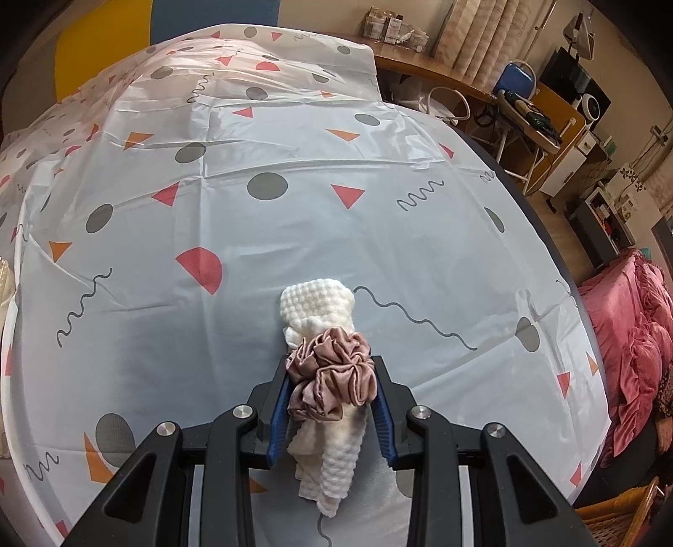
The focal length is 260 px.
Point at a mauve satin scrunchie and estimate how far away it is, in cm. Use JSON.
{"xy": [330, 369], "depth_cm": 9.7}
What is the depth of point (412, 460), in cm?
6.4
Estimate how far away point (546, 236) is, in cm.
23.9
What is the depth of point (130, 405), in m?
0.099
